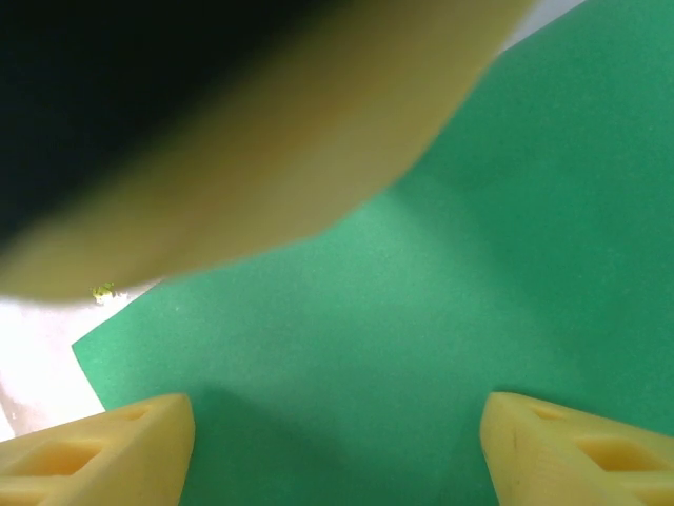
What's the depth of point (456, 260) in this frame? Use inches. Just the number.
3.9
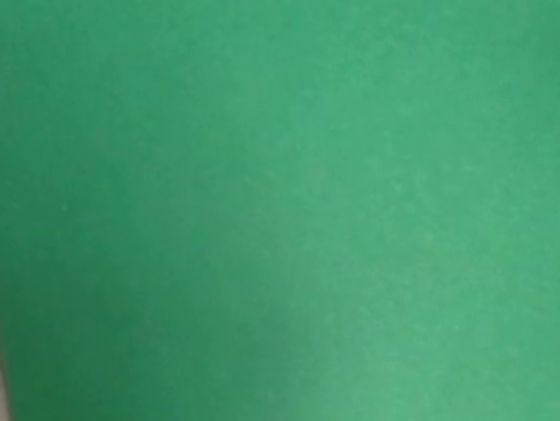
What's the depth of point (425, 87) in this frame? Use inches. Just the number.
4.2
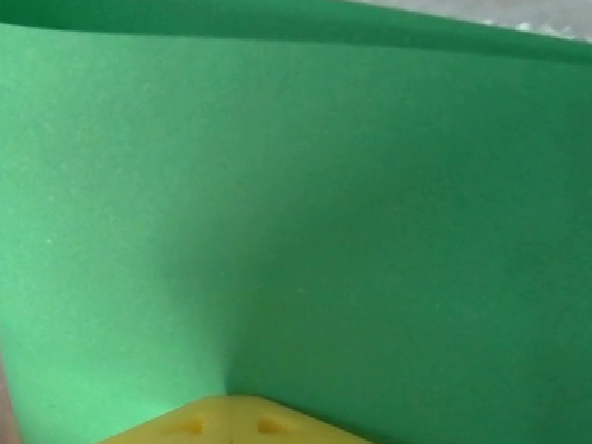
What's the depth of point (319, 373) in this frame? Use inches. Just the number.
3.2
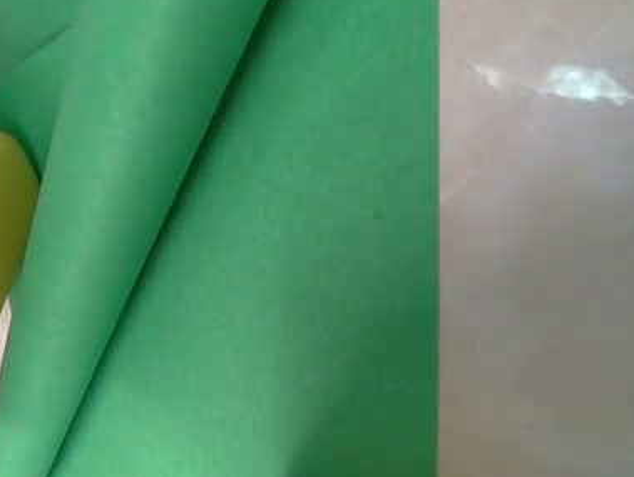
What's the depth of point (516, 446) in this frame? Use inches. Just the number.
2.7
